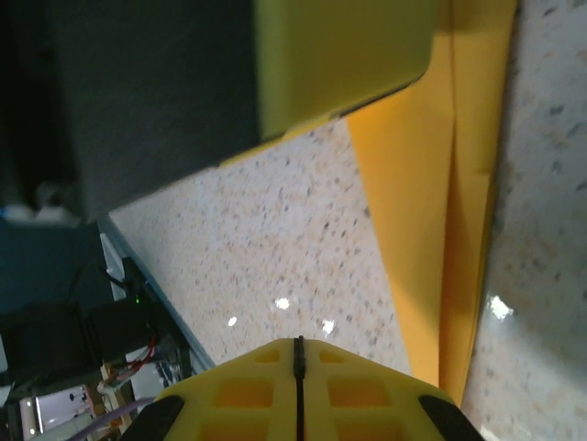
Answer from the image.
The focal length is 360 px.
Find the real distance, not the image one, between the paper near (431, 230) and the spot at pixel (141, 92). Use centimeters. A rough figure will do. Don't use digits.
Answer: Eight centimetres
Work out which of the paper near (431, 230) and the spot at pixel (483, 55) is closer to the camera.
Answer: The spot at pixel (483, 55)
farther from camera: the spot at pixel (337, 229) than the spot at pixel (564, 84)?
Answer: Yes
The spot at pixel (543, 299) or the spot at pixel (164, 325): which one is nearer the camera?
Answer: The spot at pixel (543, 299)
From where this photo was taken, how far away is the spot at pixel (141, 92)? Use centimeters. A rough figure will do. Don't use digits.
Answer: Five centimetres
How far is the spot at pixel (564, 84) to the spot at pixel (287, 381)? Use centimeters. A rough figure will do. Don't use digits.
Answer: Eight centimetres
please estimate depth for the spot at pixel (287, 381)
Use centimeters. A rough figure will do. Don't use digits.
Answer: Seven centimetres
